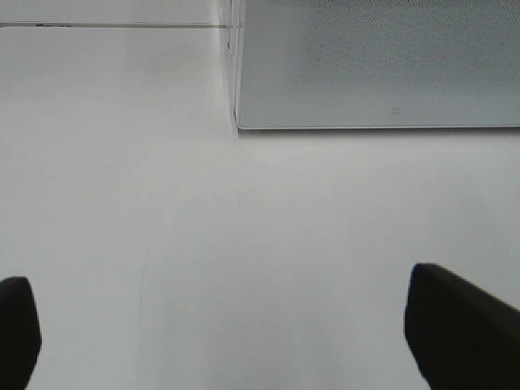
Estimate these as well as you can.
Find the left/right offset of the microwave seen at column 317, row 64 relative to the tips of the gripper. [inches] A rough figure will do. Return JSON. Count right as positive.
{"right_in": 4}
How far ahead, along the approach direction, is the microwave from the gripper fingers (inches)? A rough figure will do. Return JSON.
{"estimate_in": 15}
